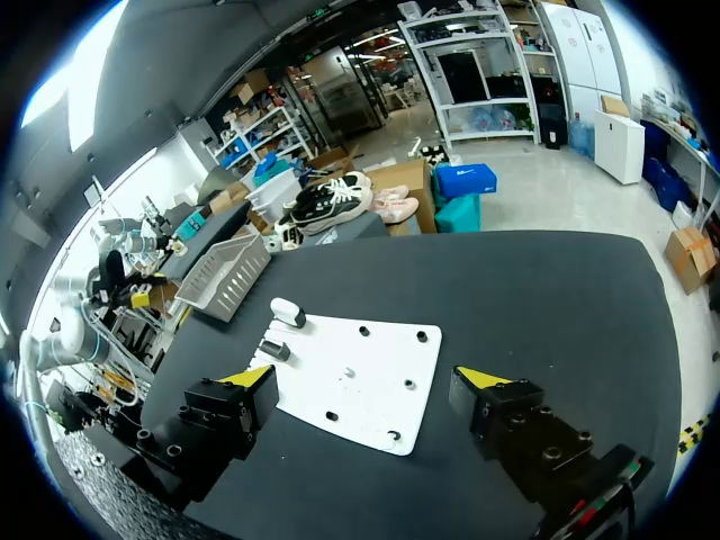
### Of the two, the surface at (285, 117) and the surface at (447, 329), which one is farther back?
The surface at (285, 117).

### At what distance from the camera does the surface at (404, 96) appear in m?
About 4.15 m.

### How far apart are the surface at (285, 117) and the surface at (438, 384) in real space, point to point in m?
About 3.90 m.

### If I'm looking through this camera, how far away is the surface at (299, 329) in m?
About 0.37 m.

